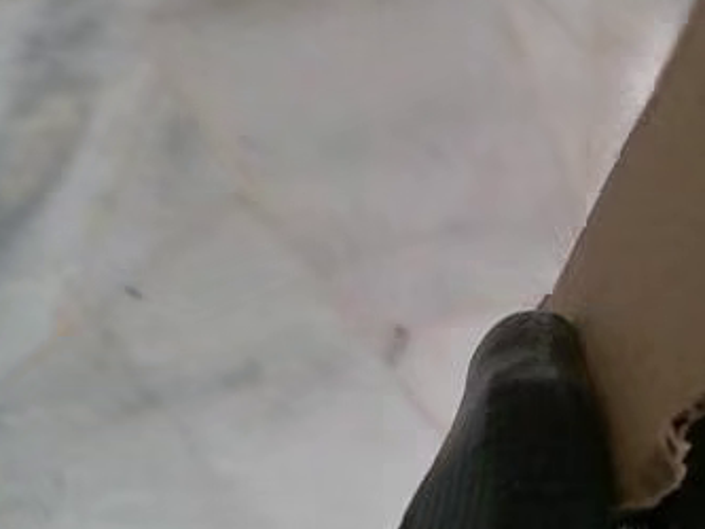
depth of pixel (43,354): 27.8 inches.
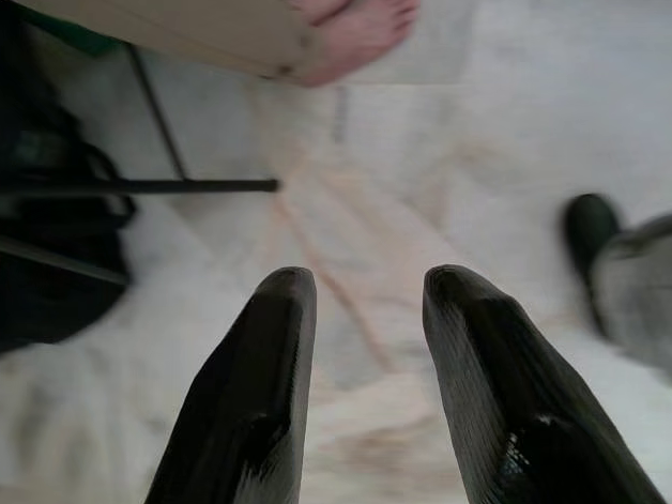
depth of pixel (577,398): 2.4 inches.
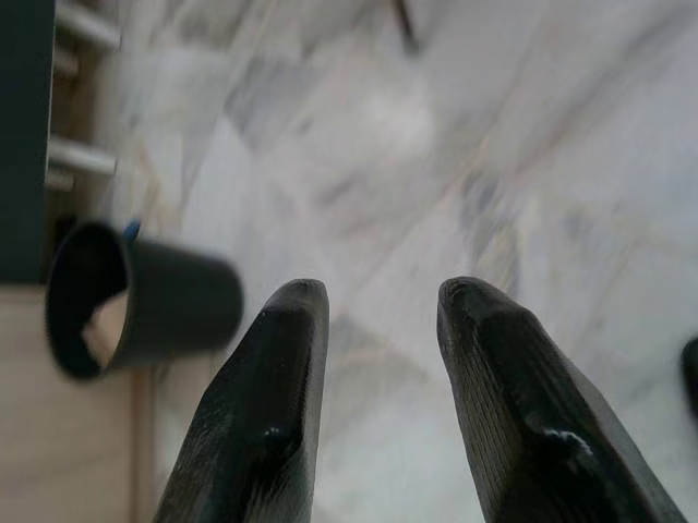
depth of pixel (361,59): 33.4 inches.
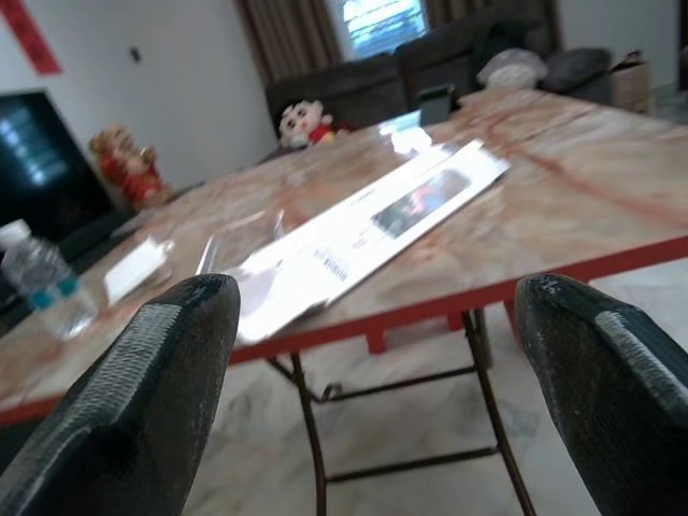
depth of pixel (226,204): 36.8 inches.
